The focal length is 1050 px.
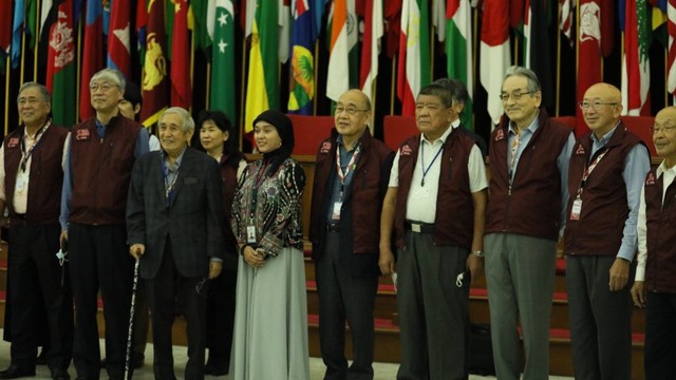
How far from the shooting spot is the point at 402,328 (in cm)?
529

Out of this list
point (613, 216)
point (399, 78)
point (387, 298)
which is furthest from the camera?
point (399, 78)

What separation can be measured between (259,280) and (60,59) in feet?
15.2

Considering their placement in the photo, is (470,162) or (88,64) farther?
(88,64)

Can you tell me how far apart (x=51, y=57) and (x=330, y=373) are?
194 inches

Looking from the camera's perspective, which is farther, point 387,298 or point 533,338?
point 387,298

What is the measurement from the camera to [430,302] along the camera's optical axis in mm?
5191

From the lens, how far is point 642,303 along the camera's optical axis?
4.74 m

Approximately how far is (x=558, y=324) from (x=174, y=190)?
2.44m

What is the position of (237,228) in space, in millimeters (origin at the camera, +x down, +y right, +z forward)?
(201, -526, 5469)

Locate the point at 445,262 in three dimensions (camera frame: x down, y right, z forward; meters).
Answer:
(0.36, 0.53, 5.16)

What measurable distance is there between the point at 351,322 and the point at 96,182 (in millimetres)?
1550

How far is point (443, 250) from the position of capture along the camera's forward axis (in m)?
5.16

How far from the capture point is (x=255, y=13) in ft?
29.1

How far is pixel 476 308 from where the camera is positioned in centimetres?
635

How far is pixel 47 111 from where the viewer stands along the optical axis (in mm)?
6008

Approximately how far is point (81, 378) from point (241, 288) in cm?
102

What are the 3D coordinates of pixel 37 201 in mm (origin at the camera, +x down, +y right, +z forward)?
(62, -1671, 5828)

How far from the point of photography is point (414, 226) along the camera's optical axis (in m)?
5.22

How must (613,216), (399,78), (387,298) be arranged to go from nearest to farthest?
1. (613,216)
2. (387,298)
3. (399,78)

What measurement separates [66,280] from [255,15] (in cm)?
373

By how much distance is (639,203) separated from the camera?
475 cm

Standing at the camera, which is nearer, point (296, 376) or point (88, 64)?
point (296, 376)
